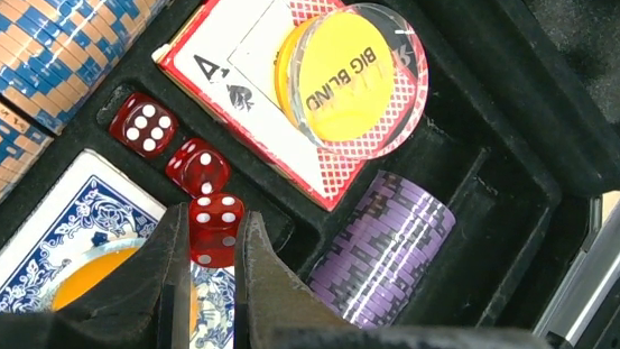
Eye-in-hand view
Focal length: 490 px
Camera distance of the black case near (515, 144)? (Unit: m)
0.213 meters
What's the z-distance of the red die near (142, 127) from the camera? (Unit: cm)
16.3 centimeters
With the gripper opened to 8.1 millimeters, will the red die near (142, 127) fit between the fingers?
No
